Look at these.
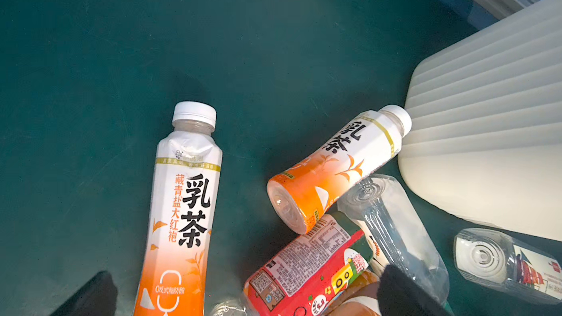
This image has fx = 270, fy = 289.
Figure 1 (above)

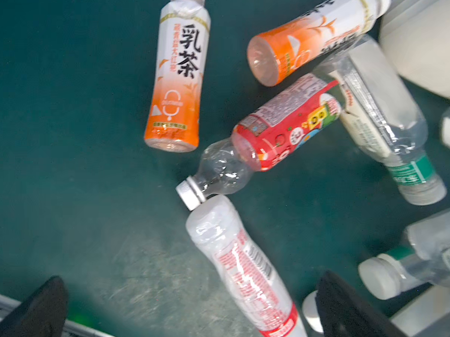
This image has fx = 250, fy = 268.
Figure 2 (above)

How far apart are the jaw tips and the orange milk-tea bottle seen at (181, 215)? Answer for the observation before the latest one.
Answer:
0.136 m away.
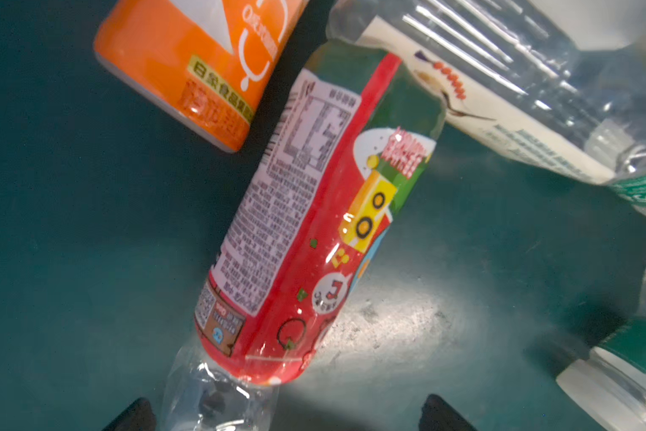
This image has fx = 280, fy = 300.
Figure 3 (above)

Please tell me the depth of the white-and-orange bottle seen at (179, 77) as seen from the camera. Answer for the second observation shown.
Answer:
The camera is 0.267 m from the white-and-orange bottle seen at (179, 77).
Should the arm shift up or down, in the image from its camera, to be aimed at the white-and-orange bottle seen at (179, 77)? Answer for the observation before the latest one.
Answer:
In the picture, up.
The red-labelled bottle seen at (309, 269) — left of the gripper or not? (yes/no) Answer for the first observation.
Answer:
no
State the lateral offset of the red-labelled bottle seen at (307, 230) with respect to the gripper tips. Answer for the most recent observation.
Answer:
Roughly 0.009 m right.
